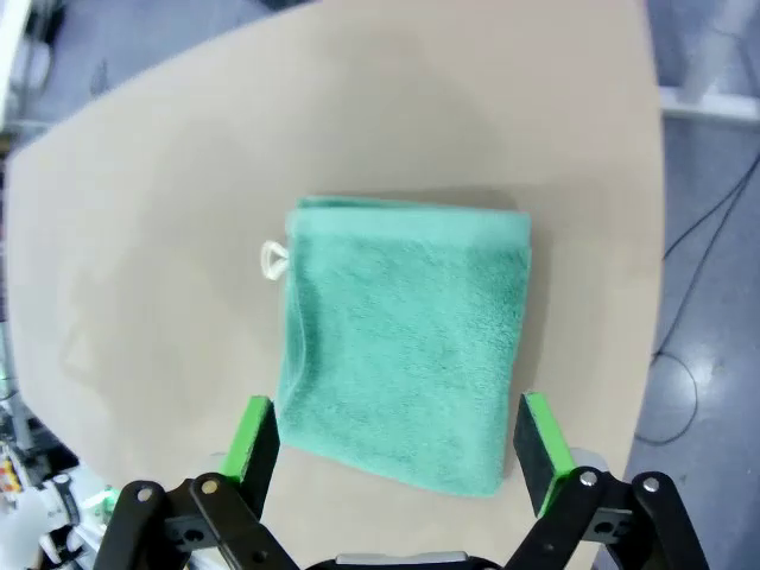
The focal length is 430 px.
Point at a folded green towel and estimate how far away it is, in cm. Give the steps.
Pixel: (411, 339)
Edges: (389, 477), (412, 203)
Size in pixels = sqrt((412 - 389)^2 + (477 - 203)^2) = 275 px
True size: about 18.4 cm
Distance from the camera = focal length * true size / size in pixels = 430 * 18.4 / 275 = 28.8 cm
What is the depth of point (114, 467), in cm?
53.9
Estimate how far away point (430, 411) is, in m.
0.27
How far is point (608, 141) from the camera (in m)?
0.23
